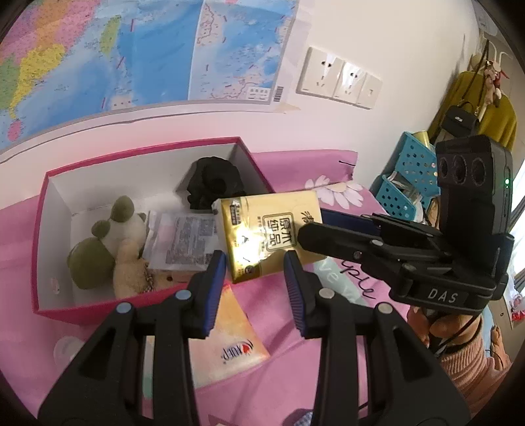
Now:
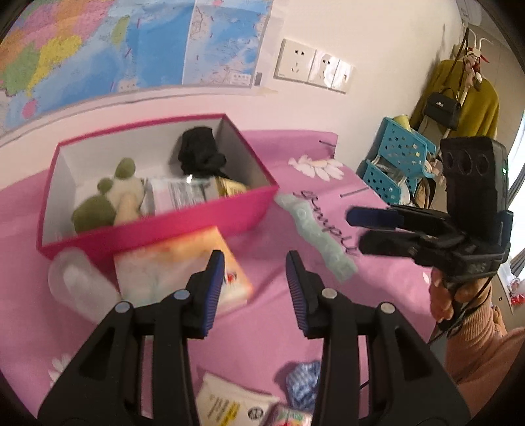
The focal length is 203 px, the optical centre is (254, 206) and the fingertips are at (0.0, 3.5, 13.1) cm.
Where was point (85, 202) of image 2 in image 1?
[80, 247]
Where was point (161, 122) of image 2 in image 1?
[164, 149]
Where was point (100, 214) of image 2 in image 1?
[97, 263]
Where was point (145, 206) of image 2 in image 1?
[147, 251]
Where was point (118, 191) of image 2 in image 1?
[116, 236]
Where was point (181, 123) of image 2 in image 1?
[187, 149]
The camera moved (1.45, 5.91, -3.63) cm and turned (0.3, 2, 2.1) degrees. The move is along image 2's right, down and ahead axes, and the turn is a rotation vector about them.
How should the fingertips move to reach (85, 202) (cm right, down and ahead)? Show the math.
Same point in image 1: (80, 247)
Lens distortion: too large to triangulate
Estimated depth ≈ 18.6 cm
Right of the camera ≈ -20.9 cm
Down from the camera ≈ -0.5 cm
Offset = (right, down, depth) - fingertips = (-20.9, -0.5, 18.6) - (0.0, 3.5, 13.1) = (-20.9, -4.0, 5.5) cm
Is that point where the fingertips would close? no
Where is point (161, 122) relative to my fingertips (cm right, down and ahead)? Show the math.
Same point in image 1: (164, 149)
Lens distortion: too large to triangulate
Estimated depth ≈ 26.3 cm
Right of the camera ≈ -13.9 cm
Down from the camera ≈ -12.6 cm
Offset = (right, down, depth) - fingertips = (-13.9, -12.6, 26.3) - (0.0, 3.5, 13.1) = (-13.9, -16.1, 13.2) cm
Is that point where the fingertips would close? no
